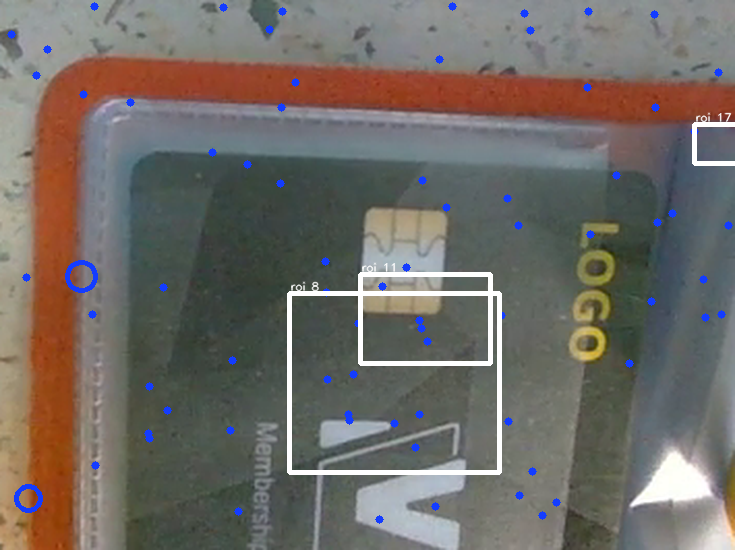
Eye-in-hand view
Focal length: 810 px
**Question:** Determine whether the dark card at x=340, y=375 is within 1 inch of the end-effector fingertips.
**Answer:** yep

